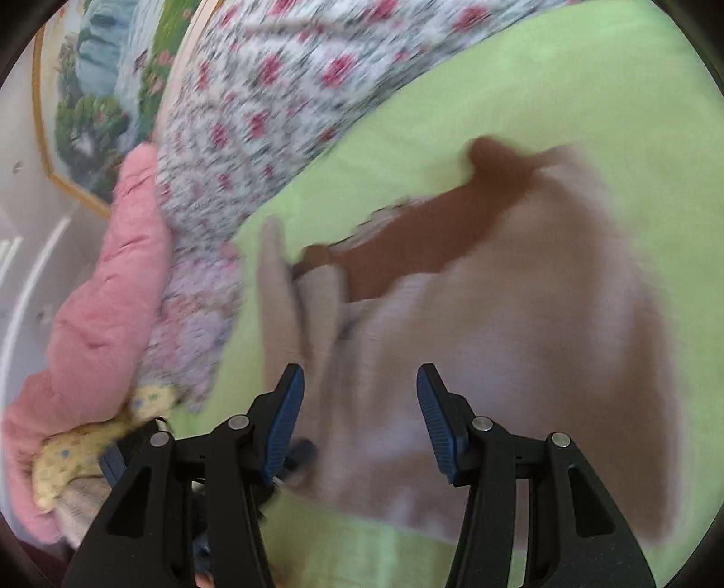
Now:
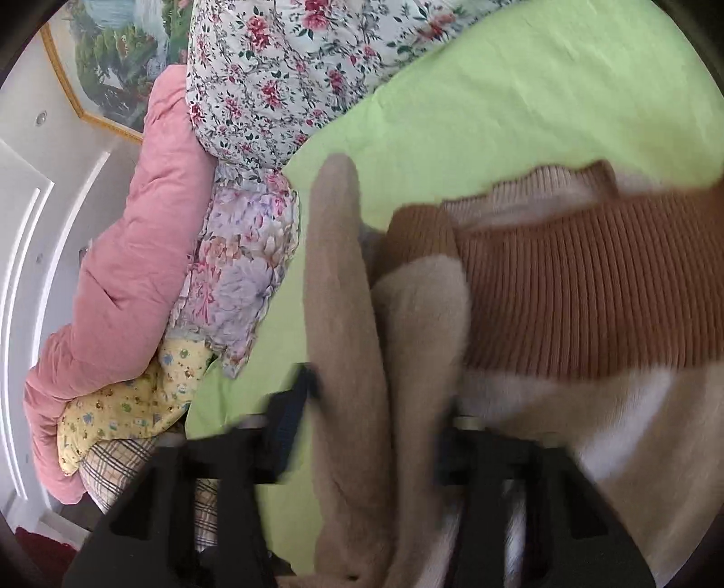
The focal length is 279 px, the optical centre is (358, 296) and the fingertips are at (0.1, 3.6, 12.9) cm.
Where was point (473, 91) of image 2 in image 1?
[346, 174]
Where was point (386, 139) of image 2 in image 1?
[300, 211]
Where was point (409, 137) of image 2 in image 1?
[313, 208]
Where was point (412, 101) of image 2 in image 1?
[314, 184]
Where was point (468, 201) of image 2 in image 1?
[341, 242]
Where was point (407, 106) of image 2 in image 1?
[311, 188]
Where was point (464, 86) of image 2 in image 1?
[341, 171]
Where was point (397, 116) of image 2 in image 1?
[306, 195]
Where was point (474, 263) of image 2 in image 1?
[342, 264]
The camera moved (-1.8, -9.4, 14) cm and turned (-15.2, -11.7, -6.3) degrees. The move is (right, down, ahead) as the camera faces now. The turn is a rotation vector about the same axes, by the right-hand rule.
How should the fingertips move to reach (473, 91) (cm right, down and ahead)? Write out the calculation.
In image 1: (346, 174)
Lens distortion: too large to triangulate
Estimated depth ≈ 17.1 cm
Right of the camera ≈ 9.6 cm
Down from the camera ≈ -17.2 cm
Offset = (right, down, depth) - fingertips = (9.6, -17.2, 17.1) - (0.1, 3.6, 12.9) = (9.5, -20.8, 4.2) cm
Would closing now pinch that exact spot? no
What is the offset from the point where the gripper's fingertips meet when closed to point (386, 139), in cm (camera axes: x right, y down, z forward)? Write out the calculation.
In image 1: (300, 211)
Lens distortion: too large to triangulate
Estimated depth ≈ 28.3 cm
Right of the camera ≈ 3.2 cm
Down from the camera ≈ -18.1 cm
Offset = (right, down, depth) - fingertips = (3.2, -18.1, 28.3) - (0.1, 3.6, 12.9) = (3.1, -21.7, 15.4) cm
Would closing now pinch that exact spot? no
